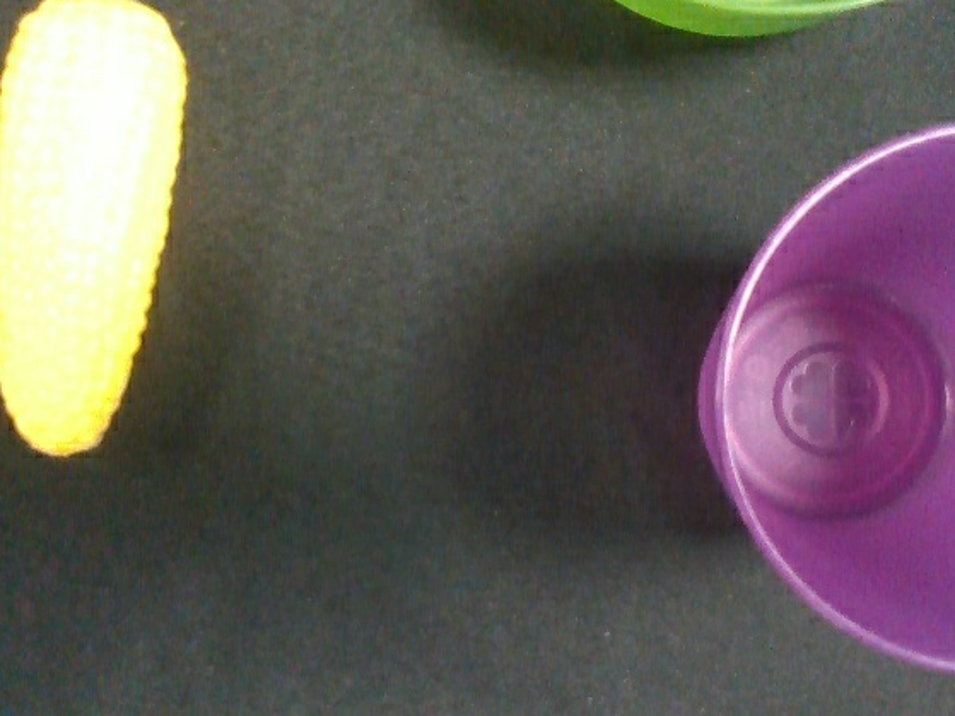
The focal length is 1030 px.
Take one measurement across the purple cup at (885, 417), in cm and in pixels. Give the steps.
Real size ≈ 6.9 cm
Edge pixels: (885, 146), (885, 651)
Apparent size = 651 - 146 = 505 px
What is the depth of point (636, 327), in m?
0.229
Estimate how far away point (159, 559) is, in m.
0.232
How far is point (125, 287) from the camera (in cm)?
20.9
